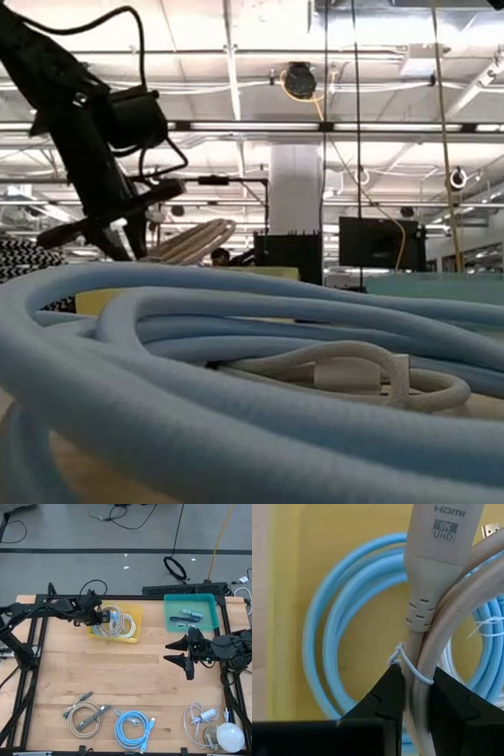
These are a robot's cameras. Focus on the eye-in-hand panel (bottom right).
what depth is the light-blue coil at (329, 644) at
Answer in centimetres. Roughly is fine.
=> 12
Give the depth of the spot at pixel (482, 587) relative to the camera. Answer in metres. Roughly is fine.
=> 0.08
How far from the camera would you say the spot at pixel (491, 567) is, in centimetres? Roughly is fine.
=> 8
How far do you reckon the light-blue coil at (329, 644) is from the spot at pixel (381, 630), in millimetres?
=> 40
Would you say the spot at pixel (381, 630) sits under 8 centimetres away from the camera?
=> No.
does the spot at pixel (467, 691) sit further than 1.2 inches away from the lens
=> Yes.
